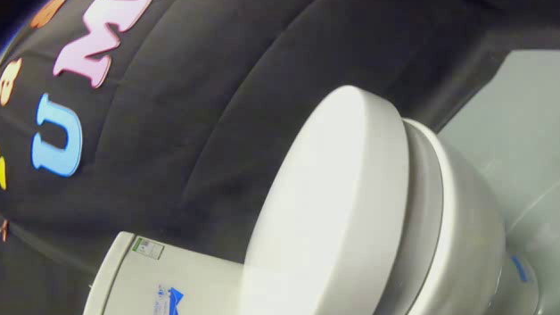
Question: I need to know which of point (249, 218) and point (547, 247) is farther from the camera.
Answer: point (249, 218)

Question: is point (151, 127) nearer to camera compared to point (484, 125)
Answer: no

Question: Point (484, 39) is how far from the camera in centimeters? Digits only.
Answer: 70.9

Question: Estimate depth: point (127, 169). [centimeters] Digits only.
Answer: 89.5

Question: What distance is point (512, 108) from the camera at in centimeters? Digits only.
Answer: 55.0

